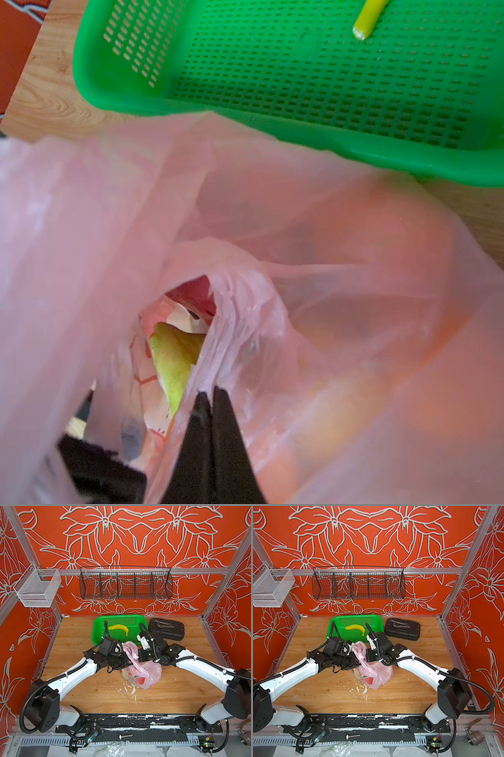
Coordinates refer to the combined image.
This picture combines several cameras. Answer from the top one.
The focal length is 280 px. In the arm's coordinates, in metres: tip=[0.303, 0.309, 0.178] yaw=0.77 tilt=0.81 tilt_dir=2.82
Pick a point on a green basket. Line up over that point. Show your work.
Green basket: pixel (385, 153)
Going straight down, the gripper lands at: (293, 350)
Error right in the picture ≈ 0.071 m
Error up in the picture ≈ 0.102 m
Picture right, in the arm's axes = (cos(yaw), sin(yaw)) = (cos(0.77), sin(0.77)) = (0.718, 0.696)
Picture up, in the arm's axes = (-sin(yaw), cos(yaw)) = (-0.696, 0.718)
Move = error right × picture right + error up × picture up = 0.071 × (0.718, 0.696) + 0.102 × (-0.696, 0.718) = (-0.020, 0.123) m
Target = tip + move = (0.303, 0.309) + (-0.020, 0.123) = (0.283, 0.432) m
Length of the move = √((-0.020)² + 0.123²) = 0.125 m
Lined up before moving (within 0.02 m)? 0.125 ≥ 0.02, so no
